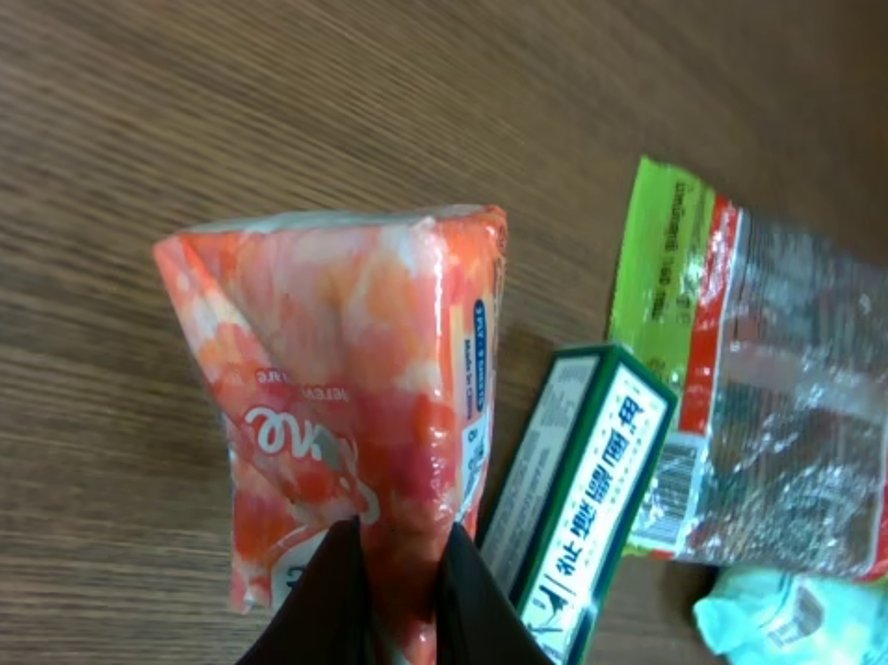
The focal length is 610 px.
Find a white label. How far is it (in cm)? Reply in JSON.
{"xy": [621, 441], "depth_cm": 17.5}
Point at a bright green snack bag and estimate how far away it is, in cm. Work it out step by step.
Position in the image: (827, 469)
Endpoints: (781, 568), (839, 248)
Size in pixels = sqrt((839 - 781)^2 + (568 - 248)^2) = 325 px
Physical size ≈ 11.5 cm
Depth = focal length * physical size / size in pixels = 610 * 11.5 / 325 = 21.6 cm
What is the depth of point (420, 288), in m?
0.073
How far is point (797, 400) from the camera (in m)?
0.200
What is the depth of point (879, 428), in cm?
20.3
